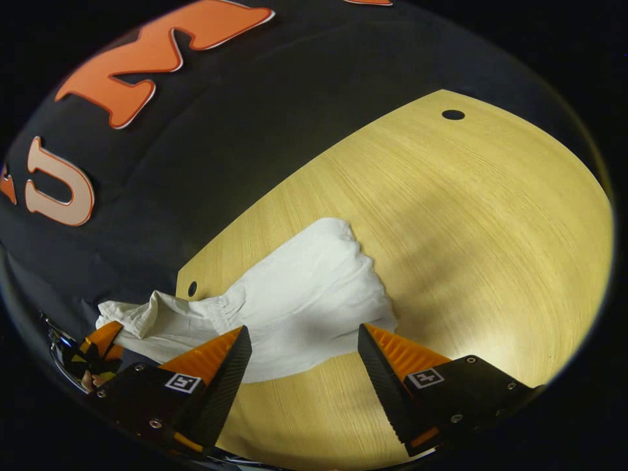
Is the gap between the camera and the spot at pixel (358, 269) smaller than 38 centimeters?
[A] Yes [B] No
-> A
